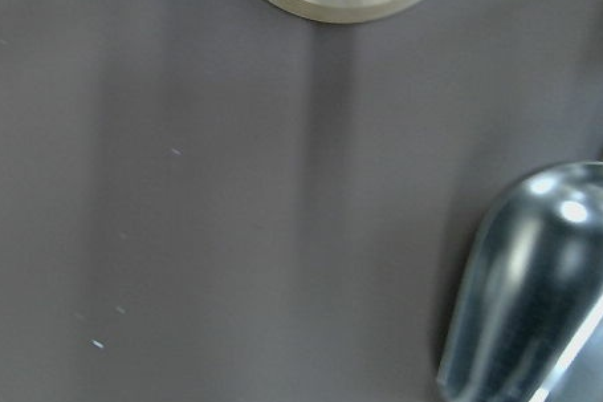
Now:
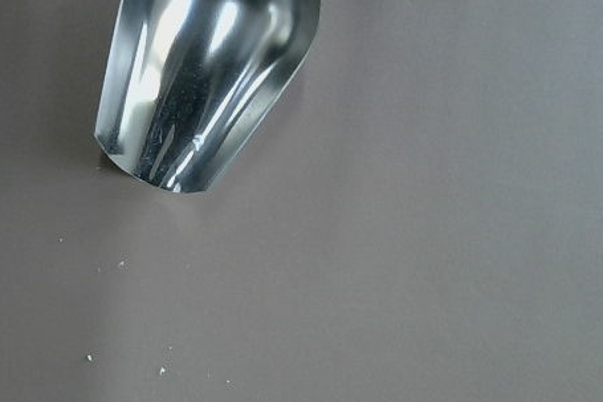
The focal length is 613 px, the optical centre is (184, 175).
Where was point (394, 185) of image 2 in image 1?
out of view
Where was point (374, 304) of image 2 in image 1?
out of view
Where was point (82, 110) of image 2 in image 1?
[403, 344]
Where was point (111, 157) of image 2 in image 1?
[452, 400]
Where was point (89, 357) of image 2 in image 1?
out of view
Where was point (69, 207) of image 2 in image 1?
out of view
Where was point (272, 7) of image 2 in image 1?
out of view
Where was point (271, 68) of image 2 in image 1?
out of view
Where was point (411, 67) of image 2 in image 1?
out of view
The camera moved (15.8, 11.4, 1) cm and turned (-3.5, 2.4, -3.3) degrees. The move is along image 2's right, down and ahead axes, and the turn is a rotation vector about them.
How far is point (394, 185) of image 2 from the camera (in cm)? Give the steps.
Match in image 1: out of view, so can't triangulate
Estimated depth ≈ 33.4 cm
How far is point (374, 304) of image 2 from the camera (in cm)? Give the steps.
Match in image 1: out of view, so can't triangulate
Estimated depth ≈ 33.4 cm
